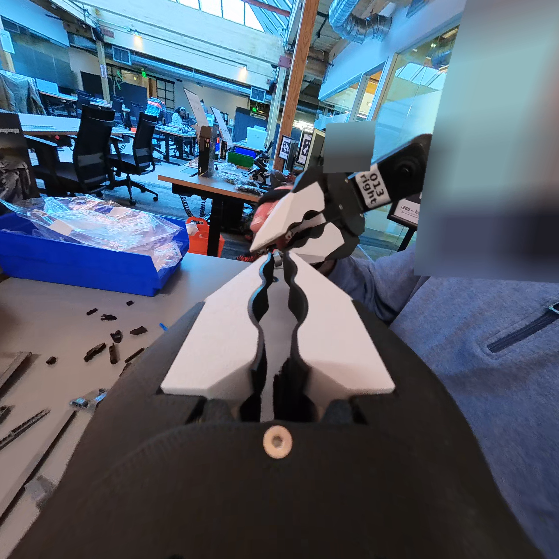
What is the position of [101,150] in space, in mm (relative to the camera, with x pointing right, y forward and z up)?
(-1573, 2076, 1140)

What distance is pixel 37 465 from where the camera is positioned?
0.233m

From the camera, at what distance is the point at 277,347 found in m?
0.442

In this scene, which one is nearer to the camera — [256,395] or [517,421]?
[517,421]

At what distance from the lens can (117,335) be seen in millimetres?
380

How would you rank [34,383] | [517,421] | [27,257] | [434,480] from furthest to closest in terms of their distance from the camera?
[27,257]
[34,383]
[517,421]
[434,480]

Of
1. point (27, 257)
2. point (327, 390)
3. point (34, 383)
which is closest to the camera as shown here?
point (327, 390)

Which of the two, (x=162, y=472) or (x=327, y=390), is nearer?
(x=162, y=472)

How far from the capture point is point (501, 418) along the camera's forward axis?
20.6 centimetres

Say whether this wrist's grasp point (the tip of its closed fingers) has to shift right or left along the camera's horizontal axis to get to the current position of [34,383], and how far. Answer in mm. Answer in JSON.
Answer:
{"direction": "left", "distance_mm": 312}

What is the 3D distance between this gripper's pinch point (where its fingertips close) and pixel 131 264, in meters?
0.390

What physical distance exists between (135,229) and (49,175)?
7.090ft

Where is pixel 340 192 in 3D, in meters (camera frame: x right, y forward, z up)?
(0.062, 0.237, 0.088)

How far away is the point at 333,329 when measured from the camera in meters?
0.081

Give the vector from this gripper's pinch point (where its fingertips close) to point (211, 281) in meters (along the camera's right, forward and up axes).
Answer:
(-0.168, 0.431, -0.020)

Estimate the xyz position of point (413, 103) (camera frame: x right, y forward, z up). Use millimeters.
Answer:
(1673, 2933, 2205)

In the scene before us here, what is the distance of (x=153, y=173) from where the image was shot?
4.364 m

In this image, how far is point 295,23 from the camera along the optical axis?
4628mm

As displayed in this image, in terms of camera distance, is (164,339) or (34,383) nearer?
(164,339)

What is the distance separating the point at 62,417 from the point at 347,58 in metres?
6.788

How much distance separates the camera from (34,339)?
34.9cm

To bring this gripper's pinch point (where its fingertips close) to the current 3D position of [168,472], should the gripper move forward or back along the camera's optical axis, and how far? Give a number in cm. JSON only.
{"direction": "back", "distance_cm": 10.7}

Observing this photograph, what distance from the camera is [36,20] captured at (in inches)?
194.32

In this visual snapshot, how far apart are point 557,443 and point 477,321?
0.112 meters

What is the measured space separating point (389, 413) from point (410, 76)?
4.329 m

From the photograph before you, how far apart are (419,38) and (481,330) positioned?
3.994 metres

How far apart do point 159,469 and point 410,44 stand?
170.94 inches
